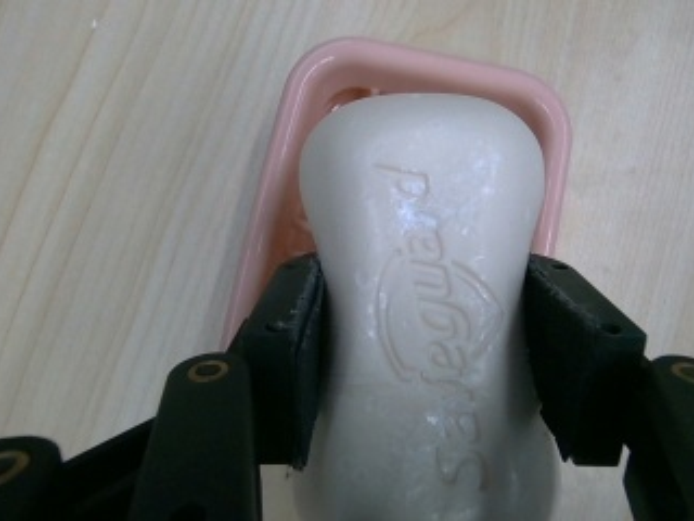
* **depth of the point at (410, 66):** 13.8 cm.
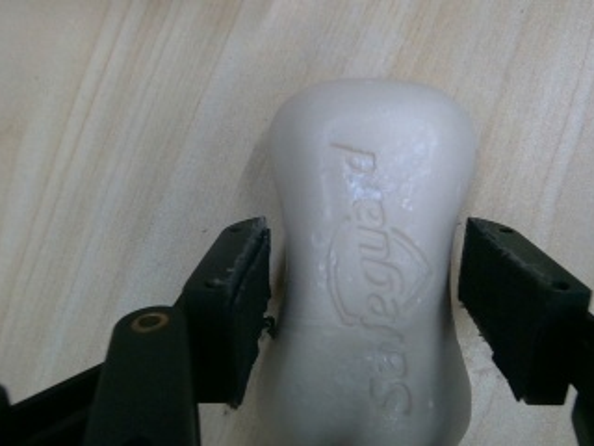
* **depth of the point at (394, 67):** 11.9 cm.
